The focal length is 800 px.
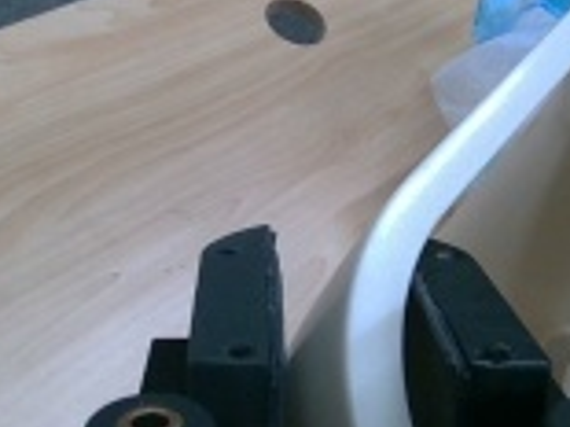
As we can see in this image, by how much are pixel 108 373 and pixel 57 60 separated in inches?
8.70

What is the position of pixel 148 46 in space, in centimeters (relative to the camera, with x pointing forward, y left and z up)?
(56.1, 9.5, 11.6)

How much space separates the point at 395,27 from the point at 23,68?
29.9 cm

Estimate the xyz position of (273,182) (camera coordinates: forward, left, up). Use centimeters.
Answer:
(53.2, 0.8, 2.0)

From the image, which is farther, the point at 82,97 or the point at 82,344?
the point at 82,97

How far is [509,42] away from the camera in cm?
48.0

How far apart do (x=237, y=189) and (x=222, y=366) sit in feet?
1.459

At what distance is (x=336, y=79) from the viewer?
0.603 m

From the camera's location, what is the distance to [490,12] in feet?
1.798

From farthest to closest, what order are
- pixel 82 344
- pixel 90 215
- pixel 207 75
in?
pixel 207 75 > pixel 90 215 > pixel 82 344

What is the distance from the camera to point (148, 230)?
0.481m

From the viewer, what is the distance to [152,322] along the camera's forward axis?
449 millimetres

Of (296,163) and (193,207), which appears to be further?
(296,163)

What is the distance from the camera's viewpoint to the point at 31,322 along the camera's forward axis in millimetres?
426

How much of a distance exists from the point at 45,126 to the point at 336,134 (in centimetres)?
20.0

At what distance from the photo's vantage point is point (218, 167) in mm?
524

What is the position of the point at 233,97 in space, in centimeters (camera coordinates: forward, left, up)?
(56.1, 3.6, 8.0)

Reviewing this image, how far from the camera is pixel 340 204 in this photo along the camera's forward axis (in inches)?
21.27

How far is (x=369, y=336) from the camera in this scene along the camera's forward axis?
0.085 metres

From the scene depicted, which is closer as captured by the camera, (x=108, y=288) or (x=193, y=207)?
(x=108, y=288)

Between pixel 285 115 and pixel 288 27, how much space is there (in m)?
0.089

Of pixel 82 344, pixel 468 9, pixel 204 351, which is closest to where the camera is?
pixel 204 351
